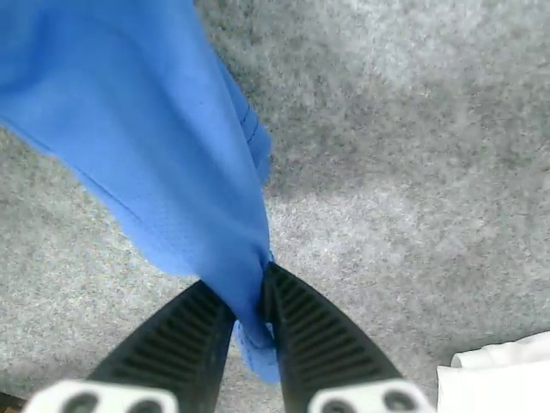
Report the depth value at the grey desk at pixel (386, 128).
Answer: Approximately 7.5 in
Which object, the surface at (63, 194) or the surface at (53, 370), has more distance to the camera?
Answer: The surface at (53, 370)
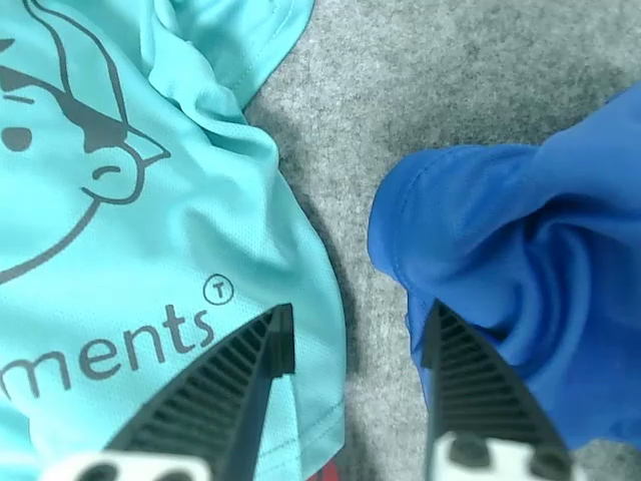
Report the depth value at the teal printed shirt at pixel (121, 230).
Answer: Approximately 6.0 in
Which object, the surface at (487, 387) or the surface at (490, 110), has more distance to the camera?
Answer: The surface at (490, 110)
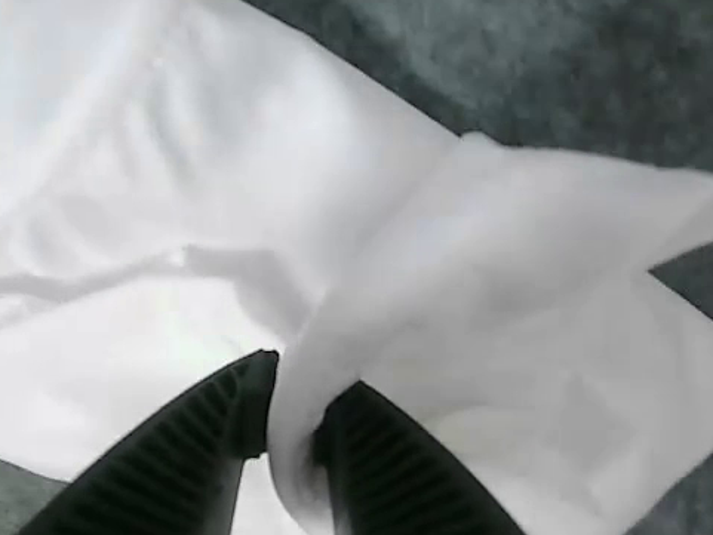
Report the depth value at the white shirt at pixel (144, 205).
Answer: Approximately 5.7 in
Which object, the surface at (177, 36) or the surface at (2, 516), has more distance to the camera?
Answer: The surface at (2, 516)
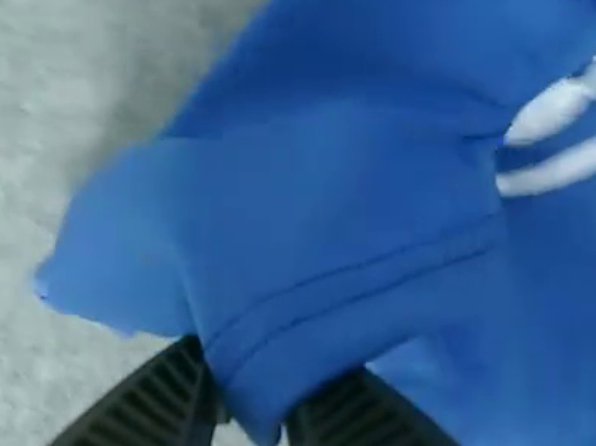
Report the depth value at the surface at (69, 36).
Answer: Approximately 9.3 in
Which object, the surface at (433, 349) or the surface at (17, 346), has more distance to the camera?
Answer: The surface at (17, 346)
